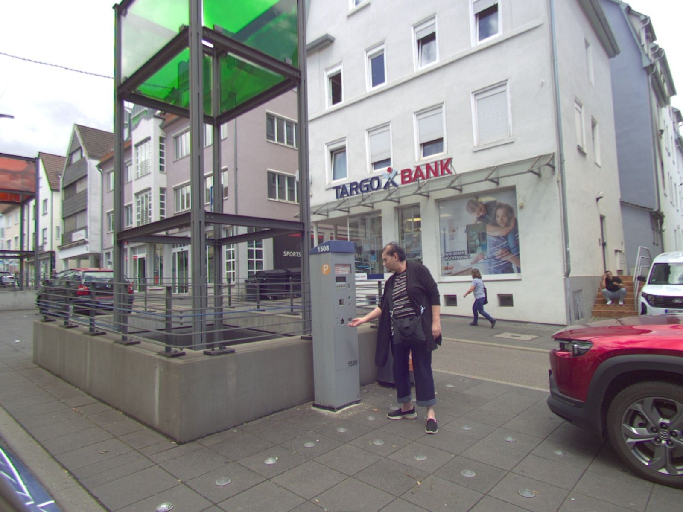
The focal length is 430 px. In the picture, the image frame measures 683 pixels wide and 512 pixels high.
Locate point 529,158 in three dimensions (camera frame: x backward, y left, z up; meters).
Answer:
(-11.32, -5.05, 2.53)

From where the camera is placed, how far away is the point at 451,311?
1279 centimetres

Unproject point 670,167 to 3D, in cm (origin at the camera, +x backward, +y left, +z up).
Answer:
(-2506, -1964, 515)

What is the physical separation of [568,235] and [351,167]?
7793 millimetres

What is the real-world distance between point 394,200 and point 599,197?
6.96 meters

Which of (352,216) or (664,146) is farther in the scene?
(664,146)

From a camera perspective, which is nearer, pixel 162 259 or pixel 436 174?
pixel 436 174

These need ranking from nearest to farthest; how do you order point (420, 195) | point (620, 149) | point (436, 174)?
point (436, 174) < point (420, 195) < point (620, 149)

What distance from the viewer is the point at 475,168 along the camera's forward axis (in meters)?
12.3

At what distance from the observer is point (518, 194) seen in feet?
37.9

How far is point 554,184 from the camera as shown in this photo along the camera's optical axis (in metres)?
10.8

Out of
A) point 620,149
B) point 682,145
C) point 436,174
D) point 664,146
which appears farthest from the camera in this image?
point 682,145

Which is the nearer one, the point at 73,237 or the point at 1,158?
the point at 1,158

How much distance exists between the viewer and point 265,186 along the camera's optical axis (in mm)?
21746

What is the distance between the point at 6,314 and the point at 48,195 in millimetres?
35469

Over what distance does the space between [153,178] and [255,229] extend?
2103cm

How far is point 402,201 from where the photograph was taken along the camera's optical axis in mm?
14053

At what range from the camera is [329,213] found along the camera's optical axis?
16317 mm

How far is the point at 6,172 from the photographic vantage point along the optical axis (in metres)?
17.9

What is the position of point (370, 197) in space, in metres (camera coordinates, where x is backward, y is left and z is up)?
(-14.94, -1.04, 2.00)

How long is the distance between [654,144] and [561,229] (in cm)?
1264

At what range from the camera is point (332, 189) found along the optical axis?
16279 mm

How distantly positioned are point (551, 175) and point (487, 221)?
2.07m
